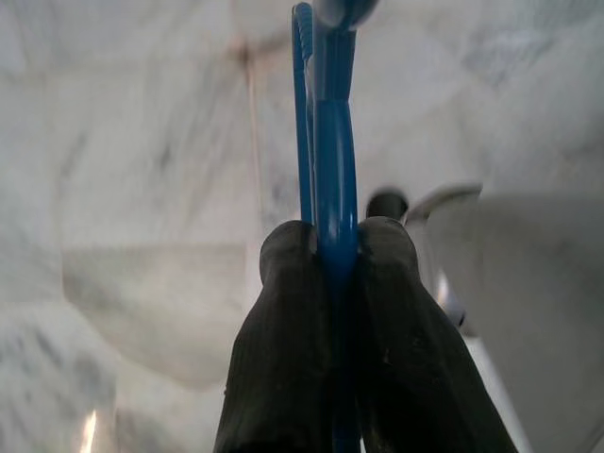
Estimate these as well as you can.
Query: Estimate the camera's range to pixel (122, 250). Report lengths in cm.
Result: 65.5
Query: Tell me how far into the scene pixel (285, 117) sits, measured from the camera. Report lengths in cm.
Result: 61.5
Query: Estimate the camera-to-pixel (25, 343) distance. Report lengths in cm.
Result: 69.9
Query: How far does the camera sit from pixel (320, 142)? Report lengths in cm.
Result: 8.1
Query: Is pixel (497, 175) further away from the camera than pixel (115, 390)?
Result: no
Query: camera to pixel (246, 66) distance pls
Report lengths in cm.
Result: 61.6
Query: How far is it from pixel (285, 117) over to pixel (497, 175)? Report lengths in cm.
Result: 34.4
